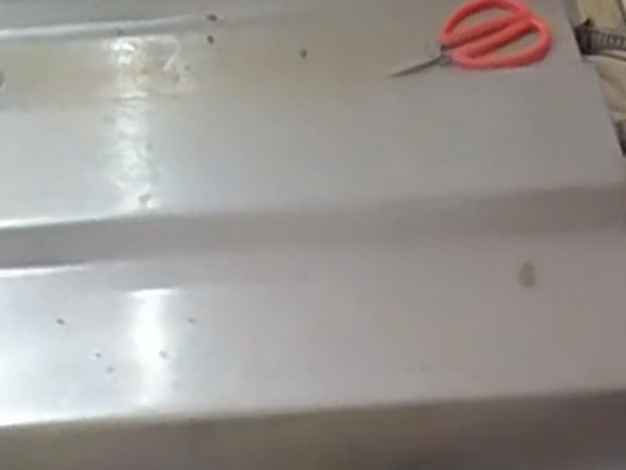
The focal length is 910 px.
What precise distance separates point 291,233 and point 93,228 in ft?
0.462

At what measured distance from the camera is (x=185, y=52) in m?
0.798

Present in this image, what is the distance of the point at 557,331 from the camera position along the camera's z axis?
1.917 ft

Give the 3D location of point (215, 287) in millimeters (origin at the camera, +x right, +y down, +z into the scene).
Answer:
(-64, 35, 617)

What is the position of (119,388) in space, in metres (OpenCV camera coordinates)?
(-0.121, 0.096, 0.587)

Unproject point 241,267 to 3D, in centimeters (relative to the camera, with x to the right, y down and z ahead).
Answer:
(-4.8, 2.1, 62.1)

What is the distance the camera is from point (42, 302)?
2.091 feet

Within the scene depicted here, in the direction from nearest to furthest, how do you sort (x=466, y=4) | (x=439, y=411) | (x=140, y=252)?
(x=439, y=411)
(x=140, y=252)
(x=466, y=4)

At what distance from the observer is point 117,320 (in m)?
0.617

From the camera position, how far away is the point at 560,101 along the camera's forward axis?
67.9 centimetres

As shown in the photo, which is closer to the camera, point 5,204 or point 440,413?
point 440,413

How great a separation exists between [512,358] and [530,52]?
0.920 ft

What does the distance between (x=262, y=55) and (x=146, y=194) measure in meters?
0.196

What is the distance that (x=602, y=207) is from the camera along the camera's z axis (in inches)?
24.24

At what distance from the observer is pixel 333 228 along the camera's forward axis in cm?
62.5

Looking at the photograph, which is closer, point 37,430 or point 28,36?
point 37,430

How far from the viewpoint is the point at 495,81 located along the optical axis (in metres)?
0.700

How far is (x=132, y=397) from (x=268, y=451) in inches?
3.91

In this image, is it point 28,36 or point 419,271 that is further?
point 28,36

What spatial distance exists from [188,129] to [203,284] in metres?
0.133

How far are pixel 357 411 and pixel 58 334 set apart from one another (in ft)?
0.677

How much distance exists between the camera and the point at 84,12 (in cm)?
83.1

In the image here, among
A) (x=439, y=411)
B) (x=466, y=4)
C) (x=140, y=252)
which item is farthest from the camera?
(x=466, y=4)
